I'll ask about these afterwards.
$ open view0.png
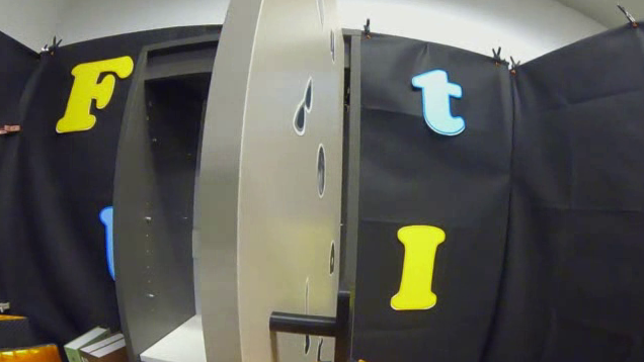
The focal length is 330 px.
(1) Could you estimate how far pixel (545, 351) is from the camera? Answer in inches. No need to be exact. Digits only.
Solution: 28
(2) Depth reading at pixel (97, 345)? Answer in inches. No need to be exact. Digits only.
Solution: 22
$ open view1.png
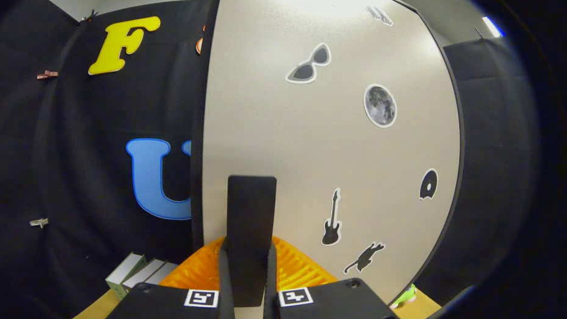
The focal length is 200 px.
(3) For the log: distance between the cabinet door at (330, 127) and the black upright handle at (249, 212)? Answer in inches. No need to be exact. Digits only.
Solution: 4
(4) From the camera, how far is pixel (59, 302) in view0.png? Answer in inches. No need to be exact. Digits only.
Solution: 28
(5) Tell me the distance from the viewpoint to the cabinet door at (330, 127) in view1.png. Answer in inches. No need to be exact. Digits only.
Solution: 6
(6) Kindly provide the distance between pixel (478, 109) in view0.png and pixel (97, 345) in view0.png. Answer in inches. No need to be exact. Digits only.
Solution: 56
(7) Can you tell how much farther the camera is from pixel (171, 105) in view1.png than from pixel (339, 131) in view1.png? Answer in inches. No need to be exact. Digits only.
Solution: 13
